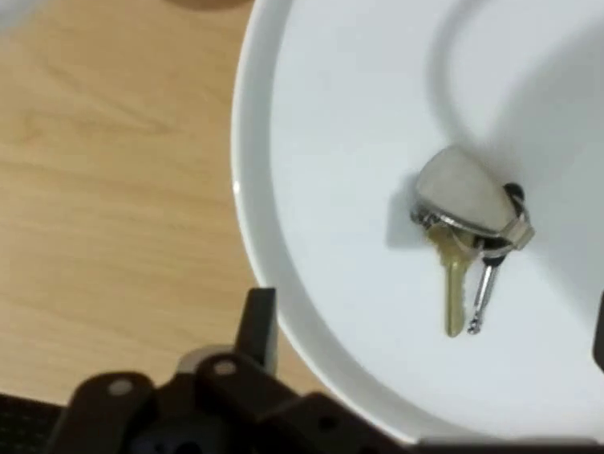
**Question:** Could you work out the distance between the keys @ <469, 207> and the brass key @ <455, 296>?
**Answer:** 38 mm

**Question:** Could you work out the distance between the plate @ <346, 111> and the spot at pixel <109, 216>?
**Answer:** 92 mm

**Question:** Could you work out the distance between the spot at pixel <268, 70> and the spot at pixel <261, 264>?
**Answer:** 67 mm

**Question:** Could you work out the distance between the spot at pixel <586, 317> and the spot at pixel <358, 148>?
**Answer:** 123 mm

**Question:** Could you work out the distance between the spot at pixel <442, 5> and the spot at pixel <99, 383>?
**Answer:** 173 mm

